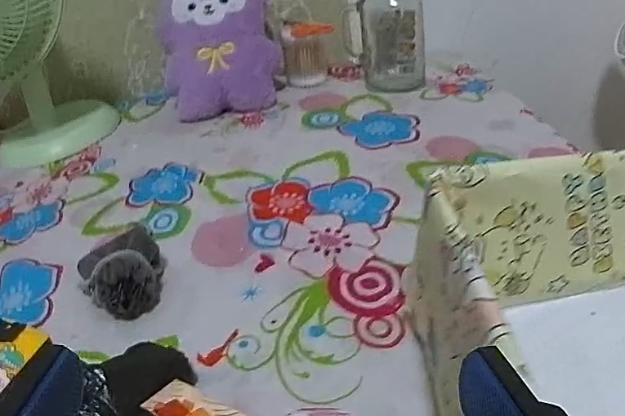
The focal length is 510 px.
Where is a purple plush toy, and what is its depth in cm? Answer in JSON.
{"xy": [221, 60], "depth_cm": 55.9}
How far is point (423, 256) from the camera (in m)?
0.223
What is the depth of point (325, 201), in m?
0.397
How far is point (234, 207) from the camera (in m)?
0.408
